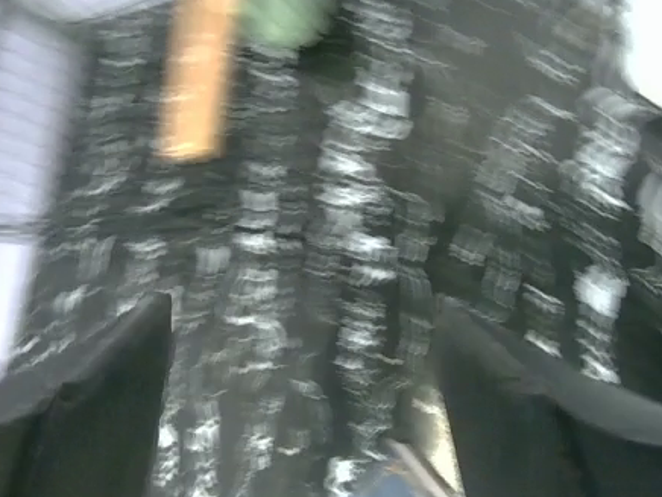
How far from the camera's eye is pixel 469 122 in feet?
1.666

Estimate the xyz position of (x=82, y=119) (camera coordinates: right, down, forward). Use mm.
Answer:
(-352, -183, 822)

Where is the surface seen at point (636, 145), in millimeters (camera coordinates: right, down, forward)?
(220, -75, 434)

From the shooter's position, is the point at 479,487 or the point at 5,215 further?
the point at 5,215

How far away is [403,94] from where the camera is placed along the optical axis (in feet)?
1.798

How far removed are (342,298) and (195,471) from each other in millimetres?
231

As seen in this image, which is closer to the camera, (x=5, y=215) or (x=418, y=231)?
(x=418, y=231)

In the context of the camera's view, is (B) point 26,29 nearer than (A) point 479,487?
No

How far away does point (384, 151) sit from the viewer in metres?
0.547

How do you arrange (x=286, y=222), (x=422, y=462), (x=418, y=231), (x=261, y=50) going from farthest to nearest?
(x=261, y=50), (x=286, y=222), (x=418, y=231), (x=422, y=462)

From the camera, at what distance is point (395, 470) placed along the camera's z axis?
460mm

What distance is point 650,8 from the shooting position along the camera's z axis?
1.247ft

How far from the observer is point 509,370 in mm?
95

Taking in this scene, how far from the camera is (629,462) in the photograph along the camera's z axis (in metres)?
0.057

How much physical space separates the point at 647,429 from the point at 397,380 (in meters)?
0.435

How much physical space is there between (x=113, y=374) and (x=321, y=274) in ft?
1.486

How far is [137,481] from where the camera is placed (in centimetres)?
11.7

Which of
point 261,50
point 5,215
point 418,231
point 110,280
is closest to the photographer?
point 418,231

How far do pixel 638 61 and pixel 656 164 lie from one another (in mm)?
75

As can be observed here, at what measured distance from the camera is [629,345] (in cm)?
41.1

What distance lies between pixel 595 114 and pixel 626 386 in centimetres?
19.9

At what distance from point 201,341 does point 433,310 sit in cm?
25.6

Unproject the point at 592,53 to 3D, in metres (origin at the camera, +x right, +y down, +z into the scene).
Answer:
(0.203, -0.151, 0.464)
